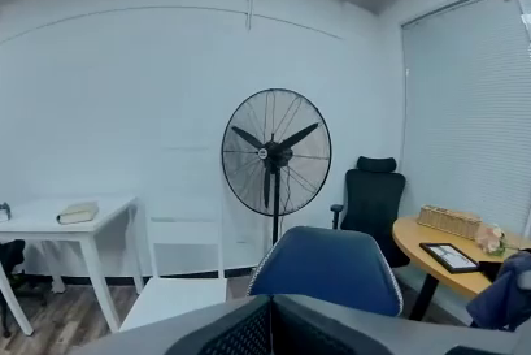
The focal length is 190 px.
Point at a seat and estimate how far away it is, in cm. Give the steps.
Pixel: (375, 186)
Edge pixels: (334, 214), (398, 211)
Size in the image = √((398 − 334)² + (214 − 211)²) = 64 px
Actual size ≈ 55.3 cm
Depth = focal length × actual size / size in the image = 190 × 55.3 / 64 = 164.2 cm
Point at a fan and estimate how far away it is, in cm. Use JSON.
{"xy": [278, 142], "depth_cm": 113.8}
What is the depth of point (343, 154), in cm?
160.7
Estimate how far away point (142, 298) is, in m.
0.71
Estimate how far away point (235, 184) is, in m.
1.33
